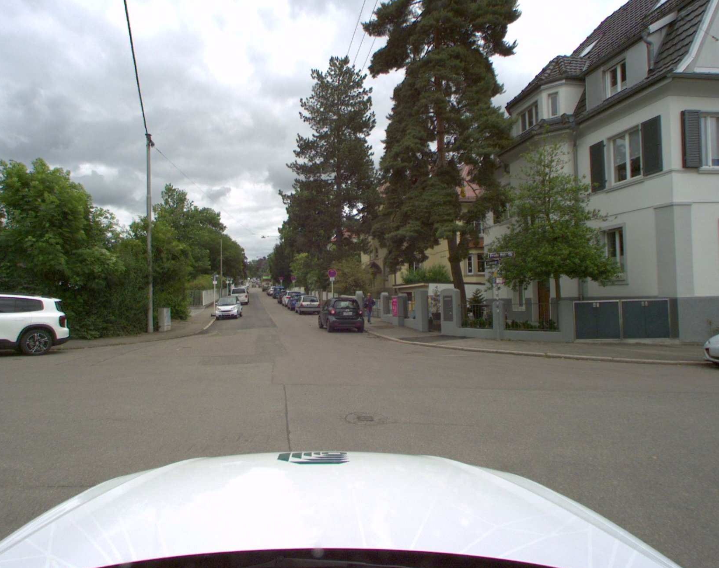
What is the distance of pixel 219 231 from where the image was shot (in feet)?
229

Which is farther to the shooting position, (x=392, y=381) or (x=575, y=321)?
(x=575, y=321)

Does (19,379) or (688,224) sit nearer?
(19,379)

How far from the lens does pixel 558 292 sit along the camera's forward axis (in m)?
15.3

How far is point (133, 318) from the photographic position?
17200 millimetres

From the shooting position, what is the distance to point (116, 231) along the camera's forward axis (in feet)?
53.3

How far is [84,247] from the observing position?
14.7 m

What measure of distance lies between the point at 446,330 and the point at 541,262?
4.27 m

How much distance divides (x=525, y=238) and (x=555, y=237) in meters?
0.88

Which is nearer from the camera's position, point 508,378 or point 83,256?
point 508,378

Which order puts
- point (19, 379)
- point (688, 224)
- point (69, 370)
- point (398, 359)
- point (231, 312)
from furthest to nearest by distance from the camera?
point (231, 312), point (688, 224), point (398, 359), point (69, 370), point (19, 379)

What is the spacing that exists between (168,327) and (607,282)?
18717 mm

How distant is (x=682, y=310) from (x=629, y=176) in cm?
672

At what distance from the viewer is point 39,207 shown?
13.2 m

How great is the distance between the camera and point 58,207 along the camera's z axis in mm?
13743

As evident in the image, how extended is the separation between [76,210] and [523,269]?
1560 centimetres

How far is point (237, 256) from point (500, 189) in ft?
172

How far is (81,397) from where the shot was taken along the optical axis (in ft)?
19.7

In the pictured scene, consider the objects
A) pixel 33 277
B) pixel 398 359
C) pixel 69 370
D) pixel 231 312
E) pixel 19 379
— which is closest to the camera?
pixel 19 379

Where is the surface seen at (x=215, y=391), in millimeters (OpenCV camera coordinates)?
(-2232, 1626, 6217)

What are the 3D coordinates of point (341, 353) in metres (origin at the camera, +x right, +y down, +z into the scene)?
(-0.60, 1.94, 12.07)

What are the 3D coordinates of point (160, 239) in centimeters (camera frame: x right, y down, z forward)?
(-936, -205, 1873)

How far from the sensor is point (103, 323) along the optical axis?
15617 mm
